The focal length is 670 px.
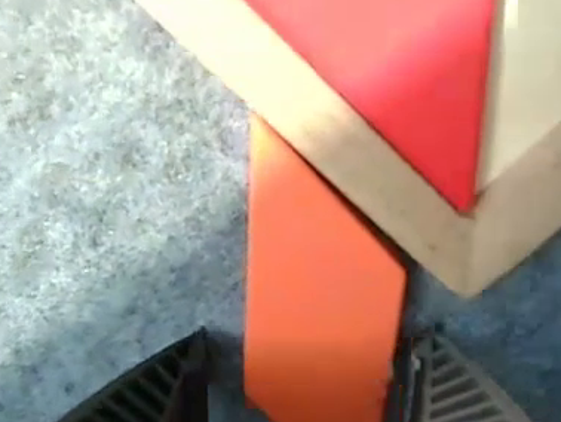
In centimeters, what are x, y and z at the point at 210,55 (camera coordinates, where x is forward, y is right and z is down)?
(9.3, -1.0, -2.1)

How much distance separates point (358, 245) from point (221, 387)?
1.56 inches

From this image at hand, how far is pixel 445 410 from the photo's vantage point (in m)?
0.098

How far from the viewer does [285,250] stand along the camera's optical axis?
10.8 centimetres

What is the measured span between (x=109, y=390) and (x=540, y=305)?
75 millimetres

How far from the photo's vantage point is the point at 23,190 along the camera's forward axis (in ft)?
0.354

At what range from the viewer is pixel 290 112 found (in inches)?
3.80

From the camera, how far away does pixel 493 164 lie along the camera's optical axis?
0.104 metres

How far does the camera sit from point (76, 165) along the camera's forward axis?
0.107 meters

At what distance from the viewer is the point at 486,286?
10.9 centimetres

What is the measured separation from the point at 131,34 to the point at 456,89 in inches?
1.88

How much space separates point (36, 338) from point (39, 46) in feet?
0.170

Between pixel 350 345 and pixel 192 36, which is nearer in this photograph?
pixel 192 36

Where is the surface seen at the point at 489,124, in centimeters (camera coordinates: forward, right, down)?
(10.3, 3.1, -1.3)

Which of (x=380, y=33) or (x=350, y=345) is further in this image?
(x=350, y=345)

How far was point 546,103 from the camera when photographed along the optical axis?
0.102 metres

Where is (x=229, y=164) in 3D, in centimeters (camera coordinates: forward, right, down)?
(10.7, -0.8, -0.7)

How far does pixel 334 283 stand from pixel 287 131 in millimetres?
28

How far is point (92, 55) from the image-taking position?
3.95 inches
